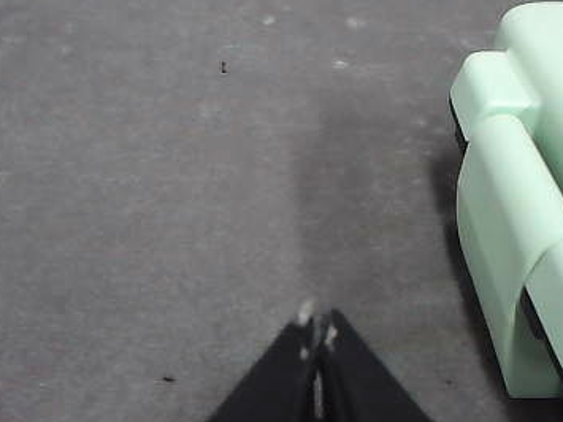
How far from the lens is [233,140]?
1.274ft

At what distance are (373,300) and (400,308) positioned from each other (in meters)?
0.011

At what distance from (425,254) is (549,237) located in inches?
4.18

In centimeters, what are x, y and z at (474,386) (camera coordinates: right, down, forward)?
(6.9, 6.3, 26.1)

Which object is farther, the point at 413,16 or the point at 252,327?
the point at 413,16

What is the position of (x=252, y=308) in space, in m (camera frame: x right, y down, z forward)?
(-0.011, 0.039, 0.290)

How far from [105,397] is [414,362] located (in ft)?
0.362

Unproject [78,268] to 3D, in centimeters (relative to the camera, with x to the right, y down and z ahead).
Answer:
(-8.4, 2.4, 30.6)

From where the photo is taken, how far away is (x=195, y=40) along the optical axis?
0.488 m

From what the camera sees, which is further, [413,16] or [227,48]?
[413,16]

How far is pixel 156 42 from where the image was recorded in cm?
48.4

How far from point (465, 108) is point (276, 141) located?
0.124 metres

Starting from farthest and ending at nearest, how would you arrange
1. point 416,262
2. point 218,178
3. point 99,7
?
point 99,7 > point 218,178 > point 416,262

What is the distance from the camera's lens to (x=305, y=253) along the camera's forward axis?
316 mm

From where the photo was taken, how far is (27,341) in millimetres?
275

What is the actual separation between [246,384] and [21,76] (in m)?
0.388

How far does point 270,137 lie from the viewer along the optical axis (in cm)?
39.1

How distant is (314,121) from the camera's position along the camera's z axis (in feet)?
1.332

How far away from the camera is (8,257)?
0.310 m

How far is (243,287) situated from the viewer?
29.8cm

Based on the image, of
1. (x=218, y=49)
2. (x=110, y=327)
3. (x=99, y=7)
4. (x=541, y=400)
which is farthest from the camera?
(x=99, y=7)

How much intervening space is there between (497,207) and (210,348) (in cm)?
11.7
